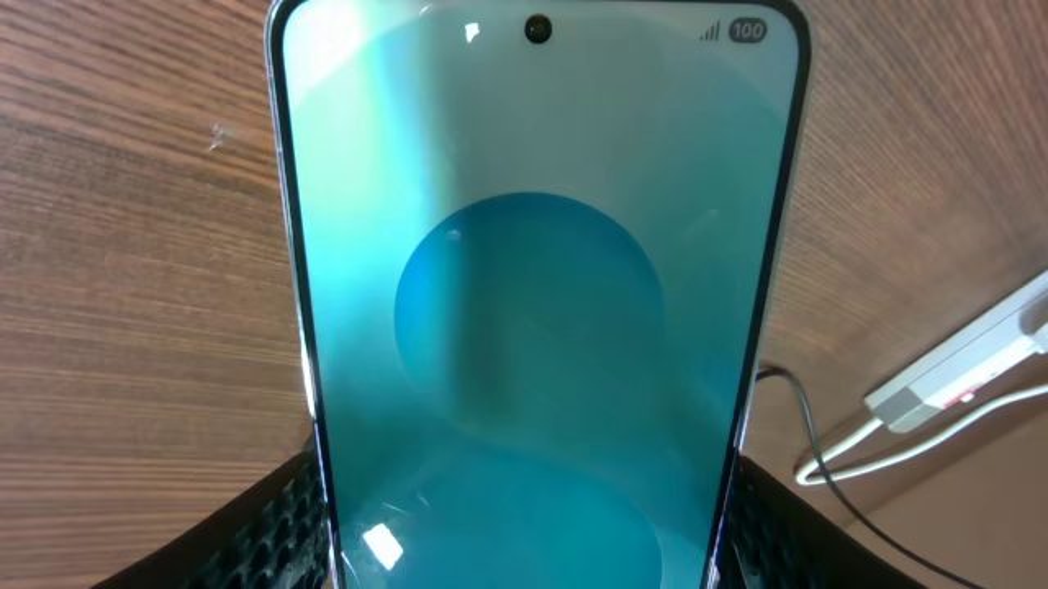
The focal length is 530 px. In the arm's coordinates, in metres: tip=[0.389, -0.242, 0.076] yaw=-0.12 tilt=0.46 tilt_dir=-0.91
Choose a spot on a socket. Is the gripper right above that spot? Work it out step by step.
Socket: at (970, 364)
Going straight down, the gripper lands at: (520, 483)
Gap right in the picture ≈ 0.326 m
Gap up in the picture ≈ -0.176 m (measured in the arm's xy plane; from this camera angle, the point appears above the landing spot)
Picture right, in the arm's axes = (cos(yaw), sin(yaw)) = (cos(-0.12), sin(-0.12)) = (0.993, -0.120)
Picture up, in the arm's axes = (-sin(yaw), cos(yaw)) = (0.120, 0.993)
Move = gap right × picture right + gap up × picture up = 0.326 × (0.993, -0.120) + (-0.176) × (0.120, 0.993) = (0.303, -0.214) m
Target = tip + move = (0.389, -0.242) + (0.303, -0.214) = (0.692, -0.456) m
Length of the move = √(0.303² + (-0.214)²) = 0.371 m
Lined up (within 0.02 m)? 0.371 ≥ 0.02, so no
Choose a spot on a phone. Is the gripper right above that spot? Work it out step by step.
Phone: at (541, 278)
Going straight down, the gripper lands at: (520, 483)
Gap right in the picture ≈ 0.006 m
Gap up in the picture ≈ 0.040 m
Picture right, in the arm's axes = (cos(yaw), sin(yaw)) = (cos(-0.12), sin(-0.12)) = (0.993, -0.120)
Picture up, in the arm's axes = (-sin(yaw), cos(yaw)) = (0.120, 0.993)
Move = gap right × picture right + gap up × picture up = 0.006 × (0.993, -0.120) + 0.040 × (0.120, 0.993) = (0.011, 0.039) m
Target = tip + move = (0.389, -0.242) + (0.011, 0.039) = (0.400, -0.203) m
Length of the move = √(0.011² + 0.039²) = 0.041 m
Lined up (within 0.02 m)? 0.041 ≥ 0.02, so no
